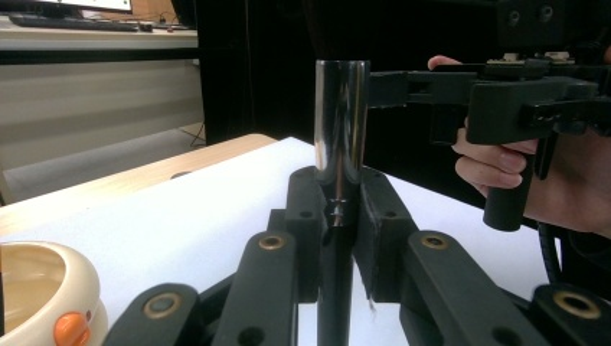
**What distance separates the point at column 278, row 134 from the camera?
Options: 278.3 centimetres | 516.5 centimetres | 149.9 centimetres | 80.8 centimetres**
149.9 centimetres

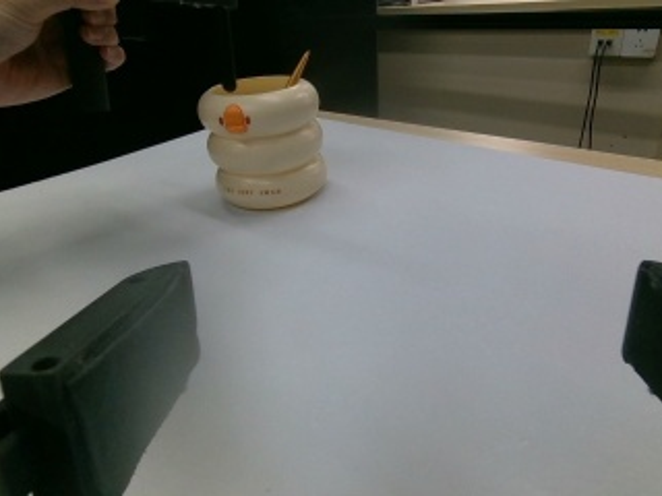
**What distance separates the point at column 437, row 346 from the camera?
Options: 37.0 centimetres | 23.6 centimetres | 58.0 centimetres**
23.6 centimetres

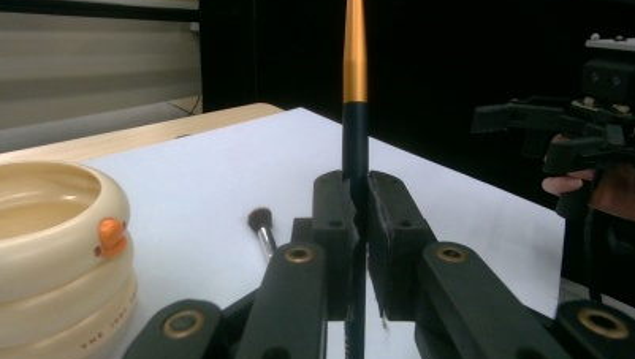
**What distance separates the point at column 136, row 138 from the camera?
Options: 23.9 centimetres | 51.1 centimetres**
51.1 centimetres

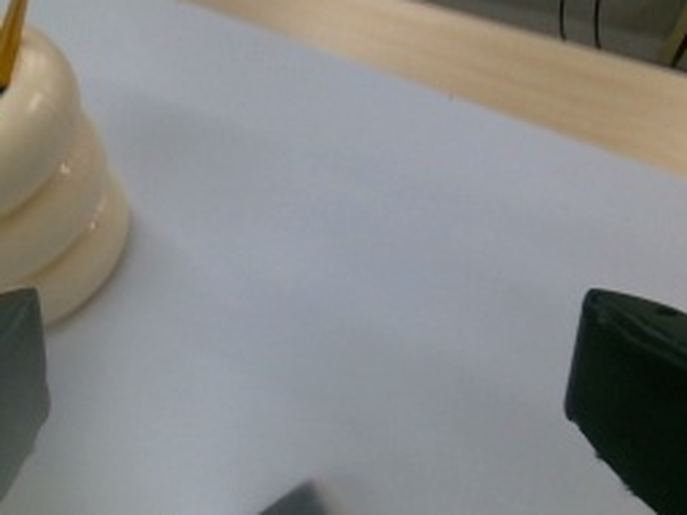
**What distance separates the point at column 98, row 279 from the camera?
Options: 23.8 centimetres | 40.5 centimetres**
23.8 centimetres

